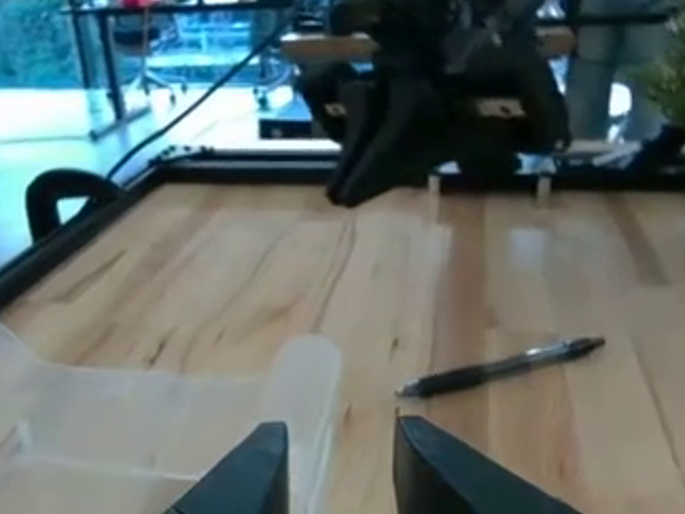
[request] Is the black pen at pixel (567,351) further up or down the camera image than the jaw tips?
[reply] up
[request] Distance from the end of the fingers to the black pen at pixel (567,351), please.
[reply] 35.6 cm
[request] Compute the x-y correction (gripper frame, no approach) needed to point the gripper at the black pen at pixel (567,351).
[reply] right 17.0 cm; down 10.1 cm
